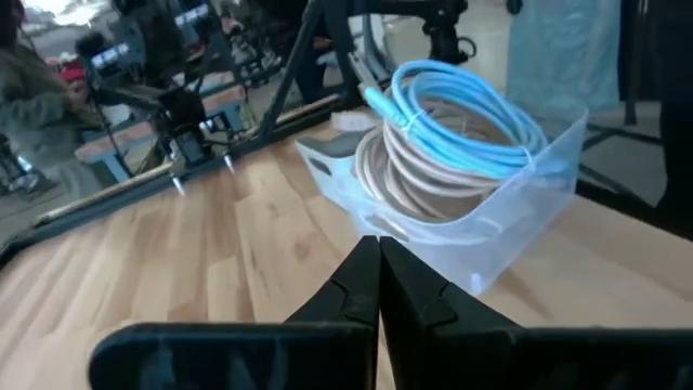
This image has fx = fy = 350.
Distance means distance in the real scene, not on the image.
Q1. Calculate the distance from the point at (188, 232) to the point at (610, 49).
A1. about 2.49m

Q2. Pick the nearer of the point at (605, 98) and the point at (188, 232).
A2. the point at (188, 232)

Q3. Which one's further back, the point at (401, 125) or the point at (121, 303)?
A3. the point at (121, 303)

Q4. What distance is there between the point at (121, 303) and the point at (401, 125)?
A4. about 0.38m

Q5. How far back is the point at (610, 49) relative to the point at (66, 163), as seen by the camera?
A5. about 0.38m

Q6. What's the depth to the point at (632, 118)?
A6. about 2.07m

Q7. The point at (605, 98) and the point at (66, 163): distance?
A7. about 3.05m

